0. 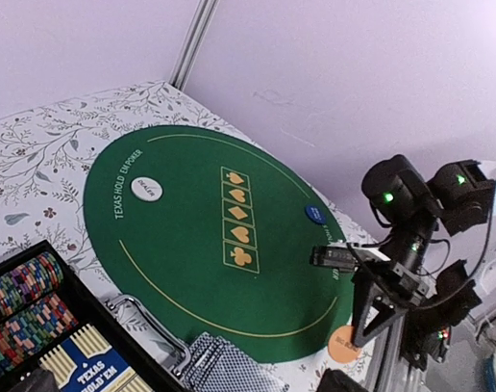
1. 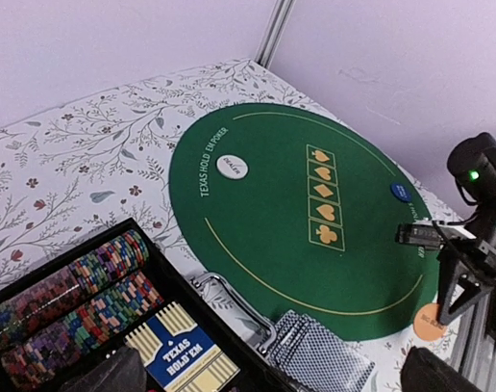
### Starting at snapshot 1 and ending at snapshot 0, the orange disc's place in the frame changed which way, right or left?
Left

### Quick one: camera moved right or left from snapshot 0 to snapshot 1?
Left

